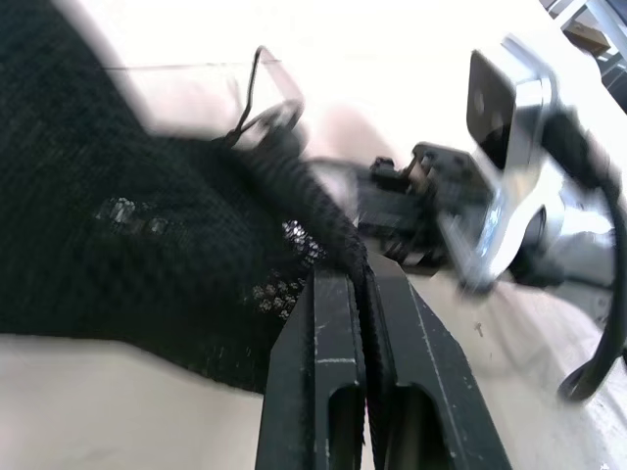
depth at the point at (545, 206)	15.1 centimeters
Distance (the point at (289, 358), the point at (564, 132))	13.2 centimeters
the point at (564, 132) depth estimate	13.7 centimeters
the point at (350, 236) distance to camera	8.6 centimeters
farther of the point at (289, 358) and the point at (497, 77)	The point at (497, 77)
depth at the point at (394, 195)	17.5 centimeters
